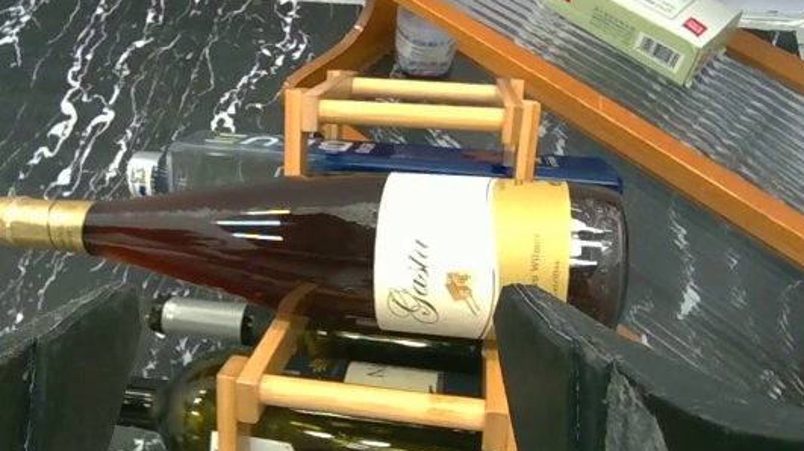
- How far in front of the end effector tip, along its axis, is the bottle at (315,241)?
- 10.1cm
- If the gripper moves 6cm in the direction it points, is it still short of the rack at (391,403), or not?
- no
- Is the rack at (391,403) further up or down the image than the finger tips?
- down
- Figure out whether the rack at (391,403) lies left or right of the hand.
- right
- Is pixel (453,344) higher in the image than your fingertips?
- no
